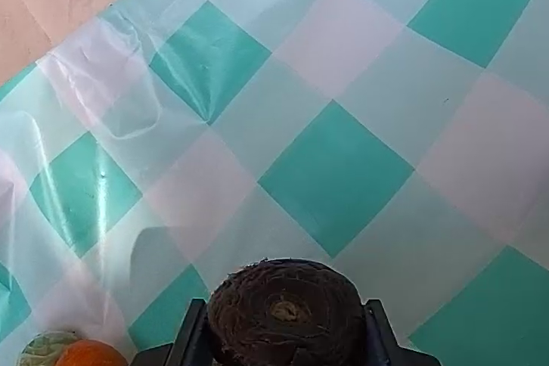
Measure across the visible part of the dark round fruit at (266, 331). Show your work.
Actual size ≈ 3.7 cm
Opposite edges: (209, 331), (365, 331)
Apparent size = 365 - 209 = 156 px
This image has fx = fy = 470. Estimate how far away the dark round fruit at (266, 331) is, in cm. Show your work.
Distance from the camera = focal length · actual size / apparent size = 470 · 3.7 / 156 = 11.1 cm
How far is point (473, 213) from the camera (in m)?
0.19
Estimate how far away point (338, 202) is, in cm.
21.8
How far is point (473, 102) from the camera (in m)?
0.19
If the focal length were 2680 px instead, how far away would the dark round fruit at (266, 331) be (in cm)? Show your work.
Distance from the camera = focal length · actual size / apparent size = 2680 · 3.7 / 156 = 63.6 cm
